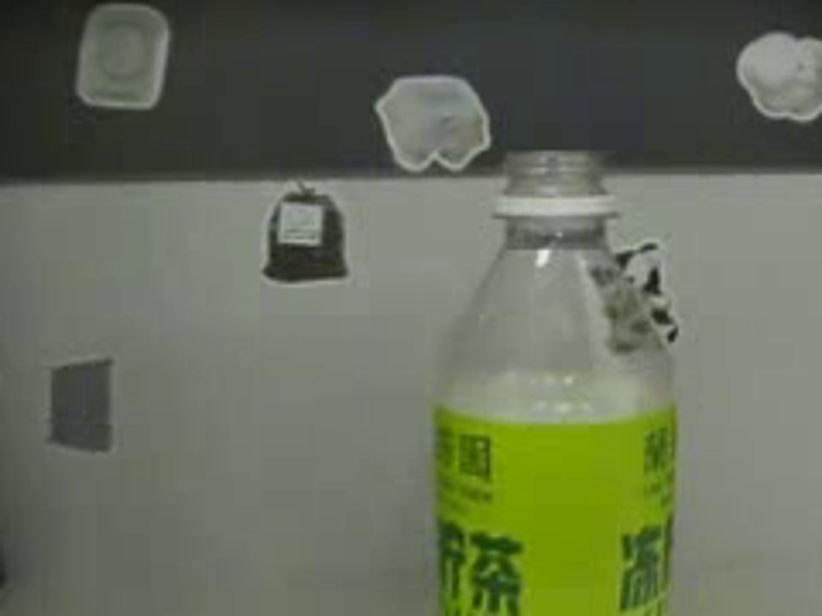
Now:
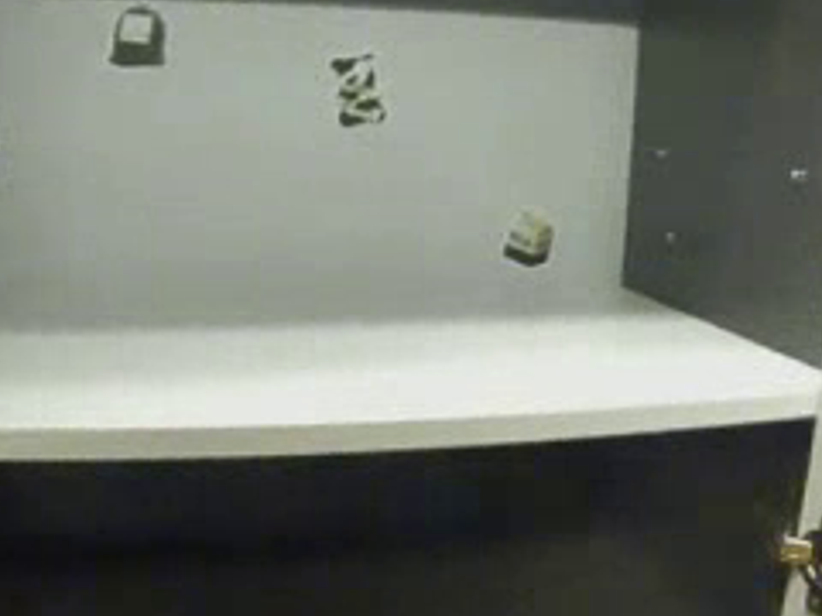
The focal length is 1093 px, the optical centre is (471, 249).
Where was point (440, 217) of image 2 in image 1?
[753, 470]
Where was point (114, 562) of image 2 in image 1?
out of view
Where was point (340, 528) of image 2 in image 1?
out of view
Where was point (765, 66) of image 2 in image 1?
out of view
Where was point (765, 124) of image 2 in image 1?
out of view
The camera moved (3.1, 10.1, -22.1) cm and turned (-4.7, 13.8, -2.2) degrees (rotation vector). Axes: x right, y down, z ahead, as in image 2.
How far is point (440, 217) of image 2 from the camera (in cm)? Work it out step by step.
Match in image 1: (753, 470)
Lens distortion: too large to triangulate
Estimated depth ≈ 72.5 cm
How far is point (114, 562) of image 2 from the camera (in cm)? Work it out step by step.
Match in image 1: out of view, so can't triangulate
Estimated depth ≈ 65.0 cm
